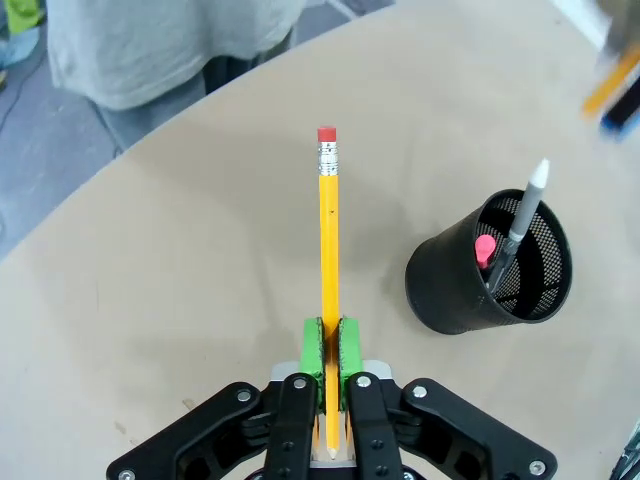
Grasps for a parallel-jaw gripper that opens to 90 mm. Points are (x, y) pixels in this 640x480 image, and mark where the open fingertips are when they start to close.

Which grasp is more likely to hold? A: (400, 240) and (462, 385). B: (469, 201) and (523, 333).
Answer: B

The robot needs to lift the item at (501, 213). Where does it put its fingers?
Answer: [[478, 200], [522, 329]]

